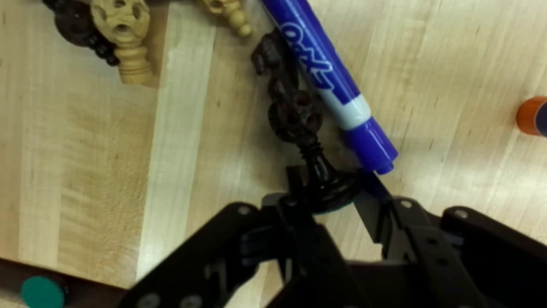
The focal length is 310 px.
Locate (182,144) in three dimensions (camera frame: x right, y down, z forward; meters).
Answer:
(-0.051, -0.005, 0.175)

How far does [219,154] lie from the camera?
17.4 centimetres

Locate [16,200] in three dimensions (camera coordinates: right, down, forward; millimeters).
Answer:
(-157, 28, 192)

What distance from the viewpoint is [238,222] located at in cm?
11.0

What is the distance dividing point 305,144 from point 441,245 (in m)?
0.073

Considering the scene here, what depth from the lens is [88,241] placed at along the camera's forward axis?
193 mm

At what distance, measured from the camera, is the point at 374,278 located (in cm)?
8.9

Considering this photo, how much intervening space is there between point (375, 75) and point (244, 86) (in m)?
0.068

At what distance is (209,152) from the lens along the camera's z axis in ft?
0.572

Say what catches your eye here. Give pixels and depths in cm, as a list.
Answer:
- white-lettered marker [331,81]: 14.1 cm

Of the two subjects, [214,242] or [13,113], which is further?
[13,113]

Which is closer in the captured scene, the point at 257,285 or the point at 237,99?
the point at 237,99

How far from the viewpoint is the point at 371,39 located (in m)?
0.157

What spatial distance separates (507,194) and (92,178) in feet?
0.757

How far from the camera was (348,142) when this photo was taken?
0.505ft

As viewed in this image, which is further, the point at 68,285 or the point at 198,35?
the point at 68,285

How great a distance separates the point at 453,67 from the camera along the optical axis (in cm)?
15.6

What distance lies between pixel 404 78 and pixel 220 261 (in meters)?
0.126
